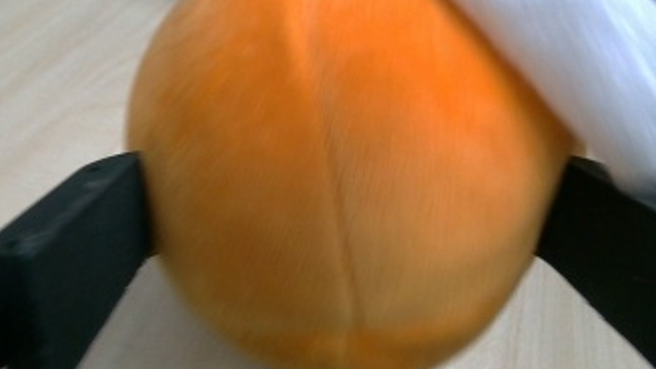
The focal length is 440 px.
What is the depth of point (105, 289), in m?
0.07
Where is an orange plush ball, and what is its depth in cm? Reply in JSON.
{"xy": [350, 145], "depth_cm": 6.6}
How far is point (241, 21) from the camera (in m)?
0.07
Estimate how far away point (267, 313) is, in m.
0.08
